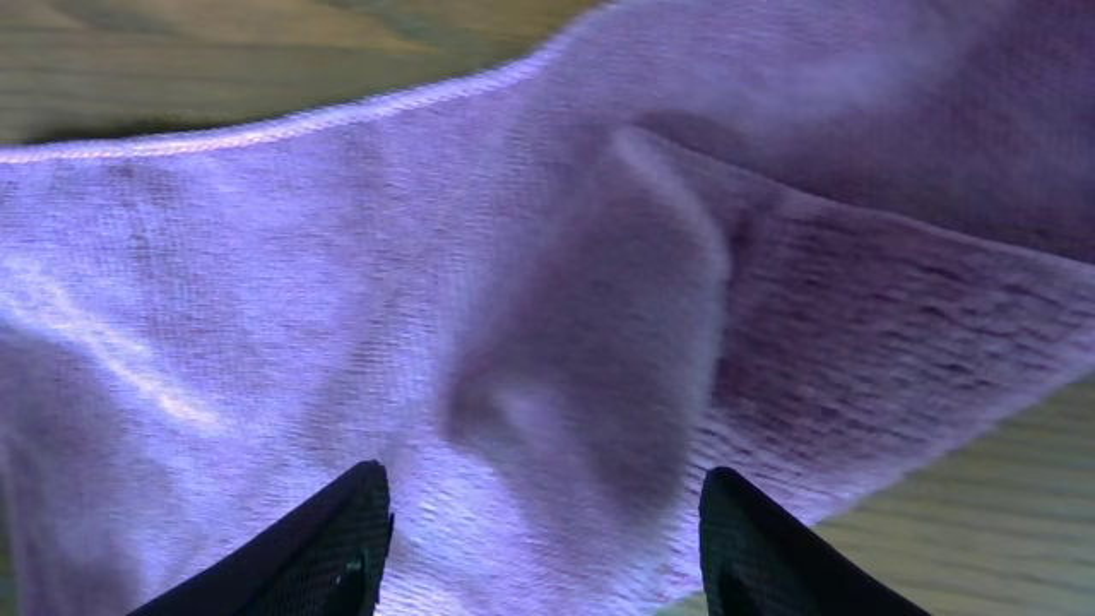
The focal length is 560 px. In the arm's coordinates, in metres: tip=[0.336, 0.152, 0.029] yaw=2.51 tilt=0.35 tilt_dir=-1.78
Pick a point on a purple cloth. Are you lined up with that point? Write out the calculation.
Purple cloth: at (693, 247)
Going straight down, the gripper lands at: (564, 443)
Gap right in the image ≈ 0.027 m
Gap up in the image ≈ 0.044 m
Image right, in the arm's axes = (cos(yaw), sin(yaw)) = (cos(2.51), sin(2.51)) = (-0.807, 0.590)
Image up, in the arm's axes = (-sin(yaw), cos(yaw)) = (-0.590, -0.807)
Move = gap right · image right + gap up · image up = 0.027 · (-0.807, 0.590) + 0.044 · (-0.590, -0.807) = (-0.048, -0.020) m
Goal = tip + move = (0.336, 0.152) + (-0.048, -0.020) = (0.288, 0.132) m
Distance to move = √((-0.048)² + (-0.020)²) = 0.052 m
Lined up (within 0.02 m)? 0.052 ≥ 0.02, so no
